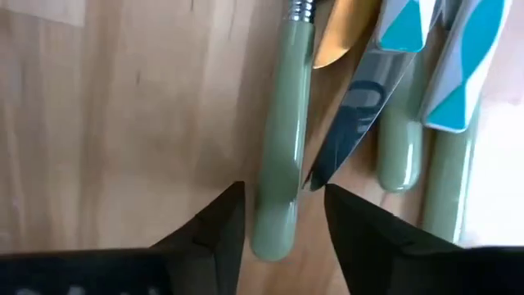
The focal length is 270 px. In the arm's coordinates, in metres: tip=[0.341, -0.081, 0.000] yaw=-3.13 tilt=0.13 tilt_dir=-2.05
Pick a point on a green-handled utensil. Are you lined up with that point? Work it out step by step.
Green-handled utensil: pixel (281, 139)
Spot straight below the gripper: (292, 192)
Gap right in the picture ~ -0.006 m
Gap up in the picture ~ 0.023 m
Picture right, in the arm's axes = (cos(yaw), sin(yaw)) = (cos(-3.13), sin(-3.13)) = (-1.000, -0.012)
Picture up, in the arm's axes = (-sin(yaw), cos(yaw)) = (0.012, -1.000)
Move = gap right * picture right + gap up * picture up = -0.006 * (-1.000, -0.012) + 0.023 * (0.012, -1.000) = (0.006, -0.023) m
Target = tip + move = (0.341, -0.081) + (0.006, -0.023) = (0.347, -0.104) m
Distance to move = sqrt(0.006**2 + (-0.023)**2) = 0.024 m
Lined up (within 0.02 m)? 0.024 >= 0.02, so no
